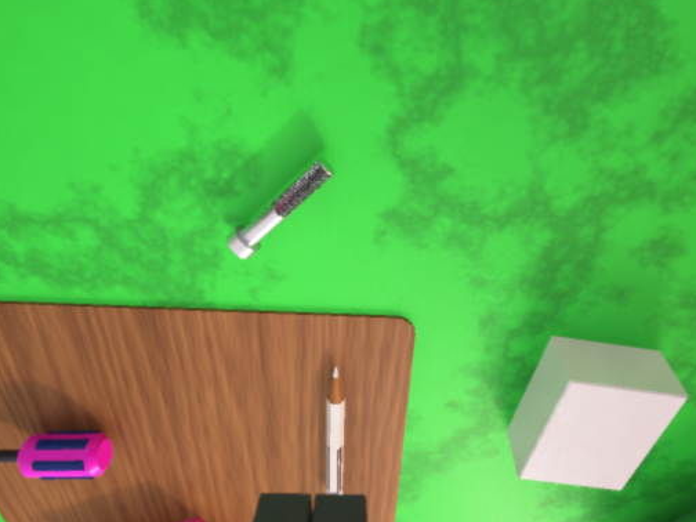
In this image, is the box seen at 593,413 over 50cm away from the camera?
nope
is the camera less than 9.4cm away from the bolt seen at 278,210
nope
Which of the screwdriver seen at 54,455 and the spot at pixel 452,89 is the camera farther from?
the screwdriver seen at 54,455
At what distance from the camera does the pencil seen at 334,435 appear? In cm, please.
roughly 26.5cm
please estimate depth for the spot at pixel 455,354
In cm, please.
roughly 24.6cm
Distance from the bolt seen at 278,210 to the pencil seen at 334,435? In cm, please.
roughly 12.6cm
